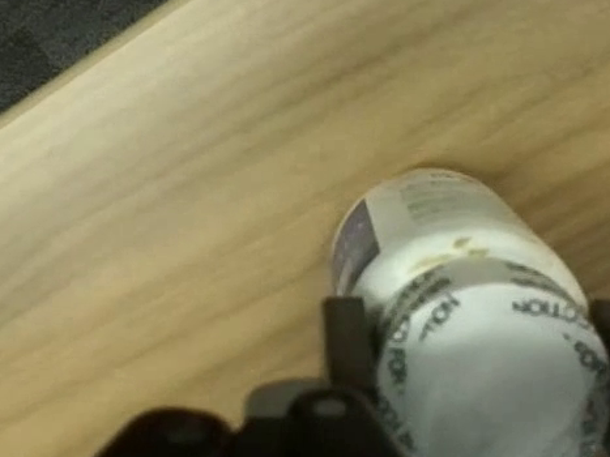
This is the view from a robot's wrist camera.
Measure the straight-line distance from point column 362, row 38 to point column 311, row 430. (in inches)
5.2 inches
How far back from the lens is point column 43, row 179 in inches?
9.4 inches
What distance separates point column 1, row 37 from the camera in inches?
51.6 inches
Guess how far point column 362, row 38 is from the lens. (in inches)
9.0 inches
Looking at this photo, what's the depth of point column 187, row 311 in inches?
9.7 inches
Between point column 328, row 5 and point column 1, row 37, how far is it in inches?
46.4 inches
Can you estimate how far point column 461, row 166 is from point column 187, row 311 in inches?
3.1 inches
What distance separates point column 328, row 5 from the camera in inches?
9.0 inches
